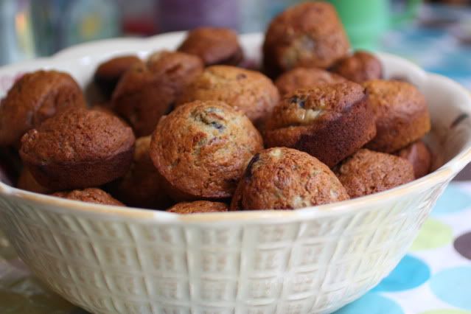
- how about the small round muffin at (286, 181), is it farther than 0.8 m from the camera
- No
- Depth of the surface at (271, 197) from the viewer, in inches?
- Roughly 14.3 in
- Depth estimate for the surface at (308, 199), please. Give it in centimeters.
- Roughly 36.2 cm
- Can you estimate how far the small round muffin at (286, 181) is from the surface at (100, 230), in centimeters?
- Roughly 8.2 cm
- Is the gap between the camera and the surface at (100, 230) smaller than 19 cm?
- No
